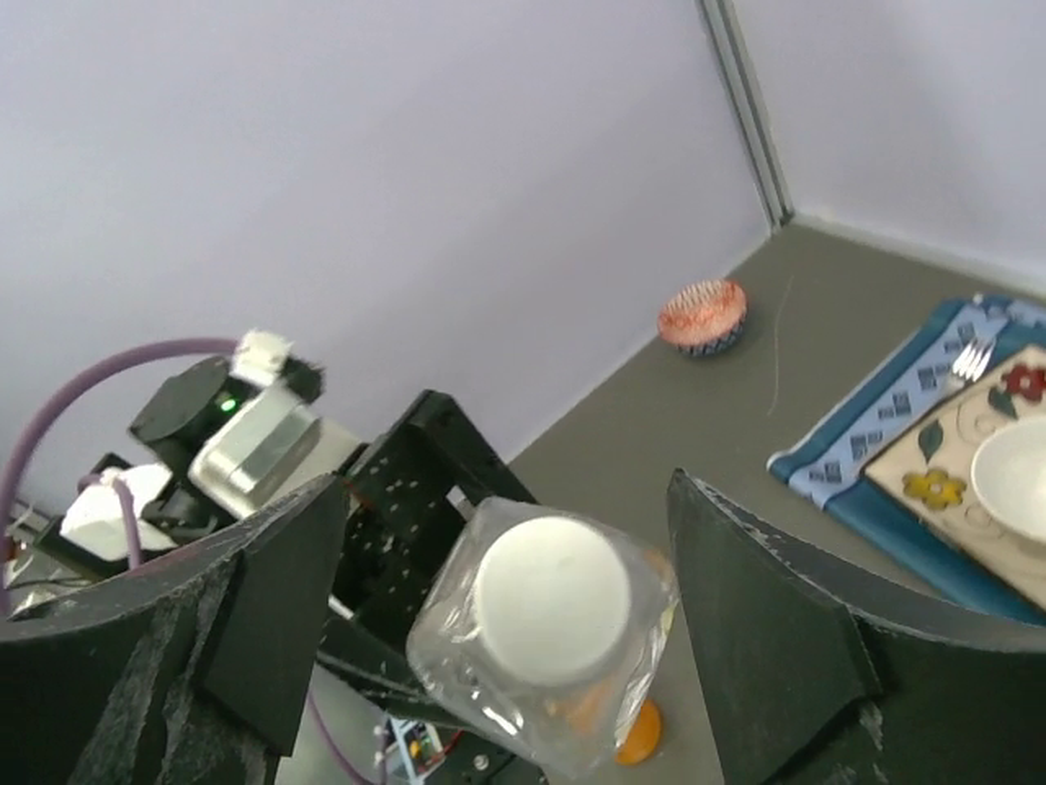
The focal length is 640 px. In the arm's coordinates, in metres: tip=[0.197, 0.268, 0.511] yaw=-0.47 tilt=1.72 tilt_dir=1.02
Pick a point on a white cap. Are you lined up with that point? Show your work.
White cap: at (553, 589)
Spot straight below the gripper: (555, 546)
Offset right in the picture ~ -0.003 m
Offset up in the picture ~ -0.010 m
Picture right, in the arm's axes = (cos(yaw), sin(yaw)) = (cos(-0.47), sin(-0.47)) = (0.892, -0.453)
Picture up, in the arm's axes = (-sin(yaw), cos(yaw)) = (0.453, 0.892)
Move = offset right * picture right + offset up * picture up = -0.003 * (0.892, -0.453) + (-0.010) * (0.453, 0.892) = (-0.007, -0.008) m
New position = tip + move = (0.197, 0.268) + (-0.007, -0.008) = (0.190, 0.260) m
Length of the move = sqrt((-0.007)**2 + (-0.008)**2) = 0.011 m
Lined up (within 0.02 m)? 0.011 < 0.02, so yes
